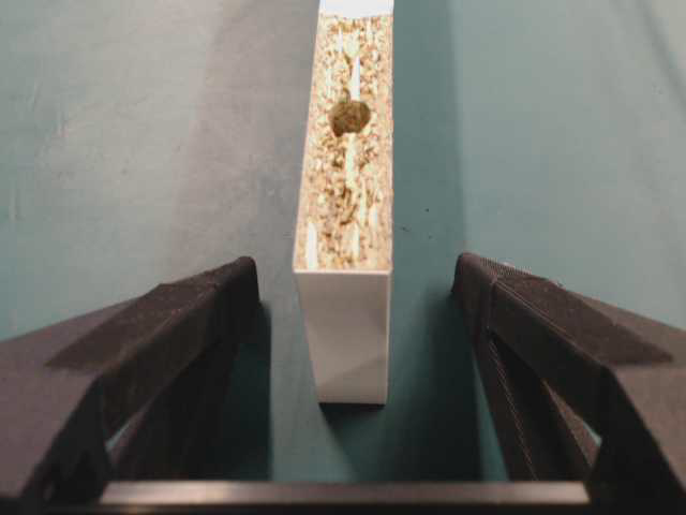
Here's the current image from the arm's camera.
Query: Please report the distance between the lens and the wooden board at pixel (345,205). [mm]
Result: Around 114 millimeters
Query: Taking the surface at (554,426) as the reference, how far behind it is the surface at (110,253) in depth, in mm?
Result: Around 64 millimeters
Query: So which is further, the surface at (212,33) or the surface at (342,18)?
Result: The surface at (212,33)
